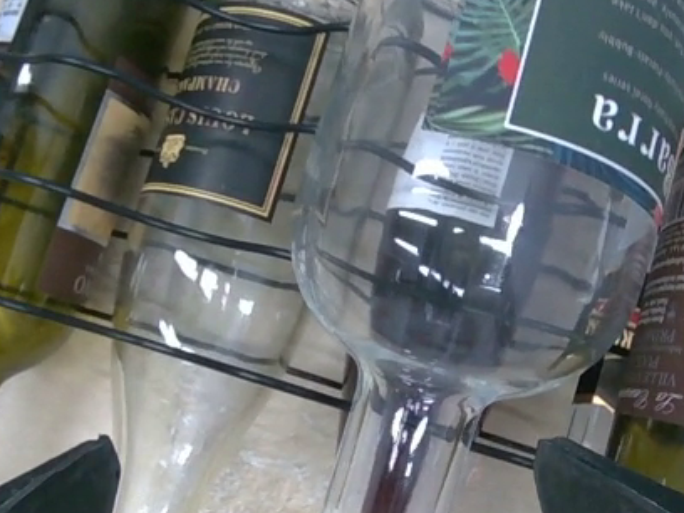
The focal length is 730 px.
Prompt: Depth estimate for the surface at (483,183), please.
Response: approximately 15.5 centimeters

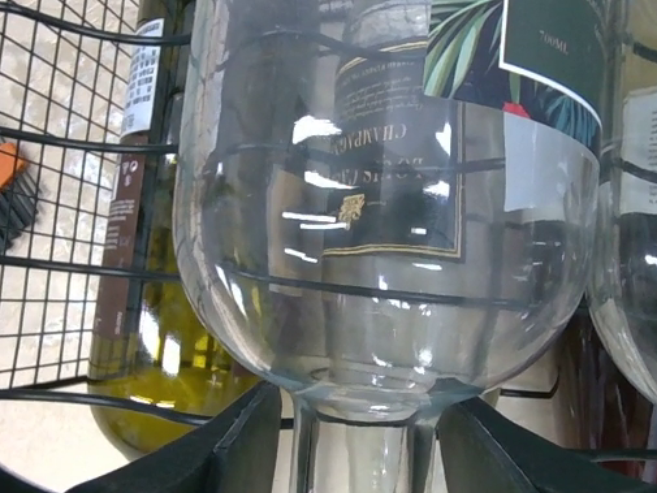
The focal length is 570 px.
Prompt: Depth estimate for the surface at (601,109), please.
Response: approximately 10.8 centimeters

